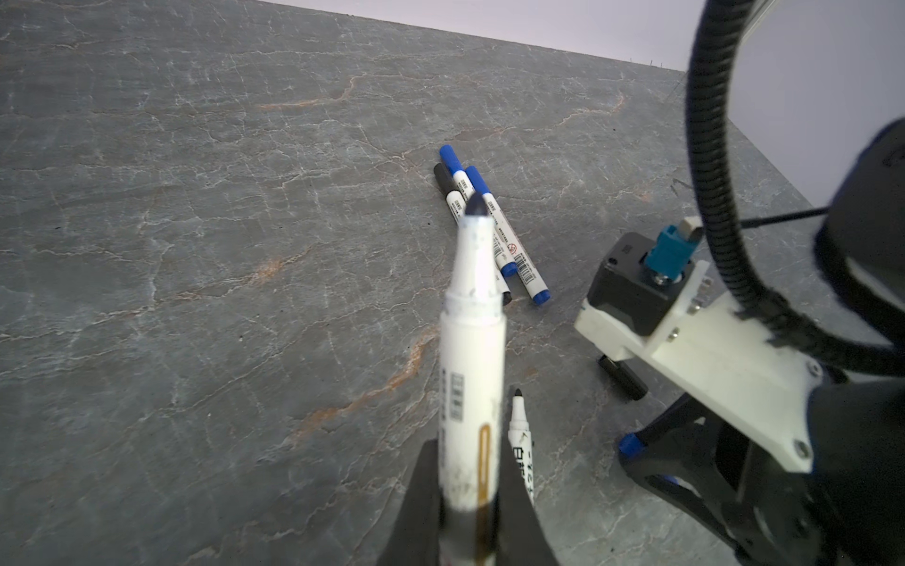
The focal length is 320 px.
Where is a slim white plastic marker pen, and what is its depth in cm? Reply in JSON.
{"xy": [473, 321], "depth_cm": 6.1}
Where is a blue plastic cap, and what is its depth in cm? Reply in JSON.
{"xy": [629, 445], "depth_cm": 20.2}
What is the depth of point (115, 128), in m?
0.242
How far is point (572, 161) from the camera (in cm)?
36.4
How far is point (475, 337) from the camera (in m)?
0.061
